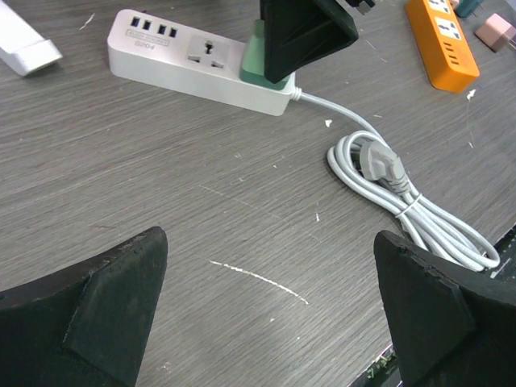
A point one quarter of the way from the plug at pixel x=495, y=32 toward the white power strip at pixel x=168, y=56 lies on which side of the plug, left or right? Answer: left
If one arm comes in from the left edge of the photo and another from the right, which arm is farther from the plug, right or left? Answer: left
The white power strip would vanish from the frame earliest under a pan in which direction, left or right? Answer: right
